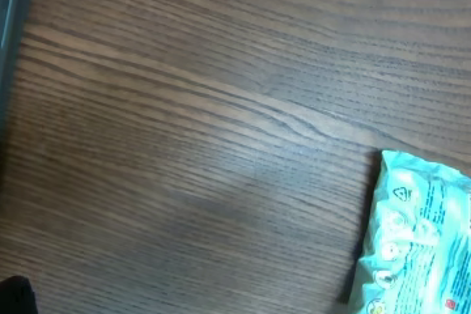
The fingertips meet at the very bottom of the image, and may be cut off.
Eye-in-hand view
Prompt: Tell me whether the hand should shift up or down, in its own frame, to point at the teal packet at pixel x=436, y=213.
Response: down

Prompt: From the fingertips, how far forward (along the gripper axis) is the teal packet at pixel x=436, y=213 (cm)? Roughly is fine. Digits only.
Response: 14

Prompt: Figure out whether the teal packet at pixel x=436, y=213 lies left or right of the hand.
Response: right

